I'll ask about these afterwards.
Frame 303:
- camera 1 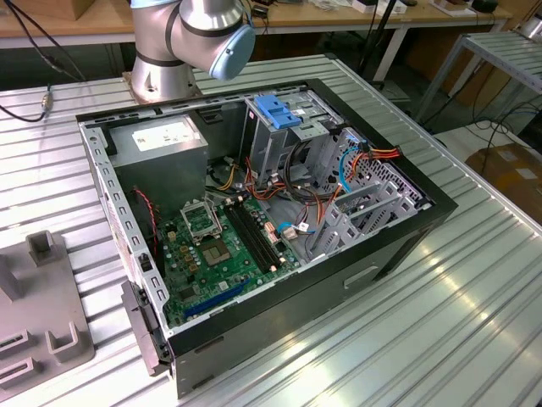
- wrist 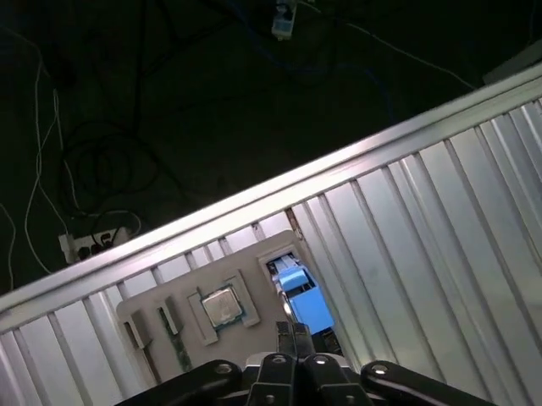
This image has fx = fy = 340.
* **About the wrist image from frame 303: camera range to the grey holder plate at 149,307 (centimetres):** 35
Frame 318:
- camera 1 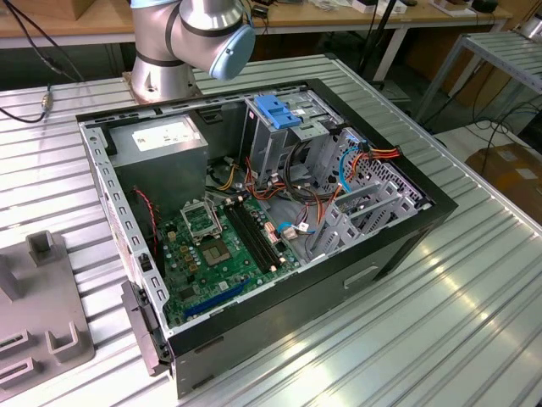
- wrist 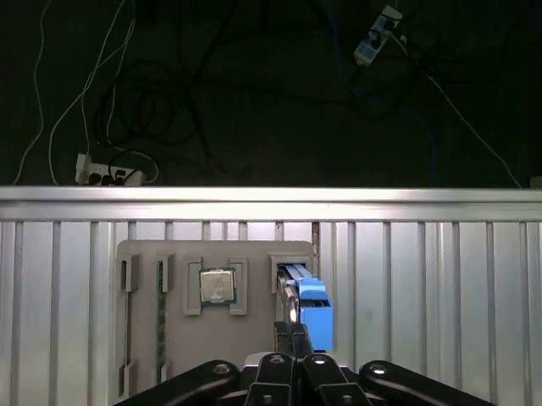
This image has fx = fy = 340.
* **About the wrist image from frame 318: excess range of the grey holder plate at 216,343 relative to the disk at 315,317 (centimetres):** 14
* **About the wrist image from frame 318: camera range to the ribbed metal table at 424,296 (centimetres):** 37
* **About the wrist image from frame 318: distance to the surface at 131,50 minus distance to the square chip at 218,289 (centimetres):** 85
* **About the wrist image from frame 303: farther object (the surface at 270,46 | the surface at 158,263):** surface at 270,46
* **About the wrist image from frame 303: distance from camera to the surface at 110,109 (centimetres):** 118
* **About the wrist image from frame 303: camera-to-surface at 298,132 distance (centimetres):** 121
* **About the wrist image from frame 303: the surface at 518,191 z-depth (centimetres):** 38
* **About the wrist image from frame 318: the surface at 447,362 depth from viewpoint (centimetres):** 37
